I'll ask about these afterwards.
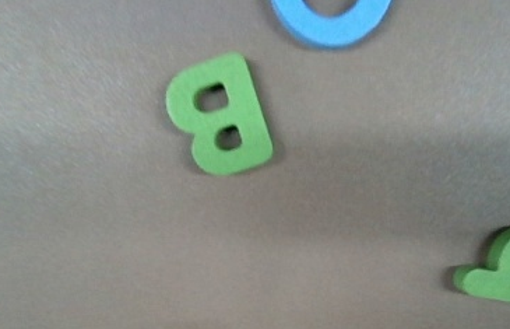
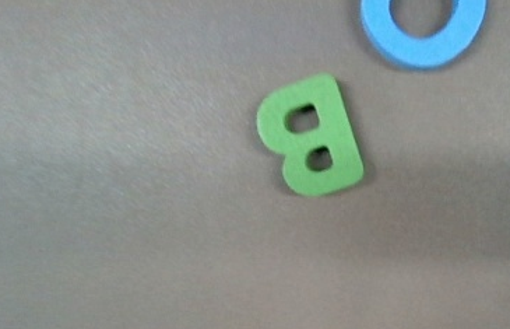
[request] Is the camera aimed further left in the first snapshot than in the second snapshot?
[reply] no
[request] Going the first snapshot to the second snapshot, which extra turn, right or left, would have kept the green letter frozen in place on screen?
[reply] right
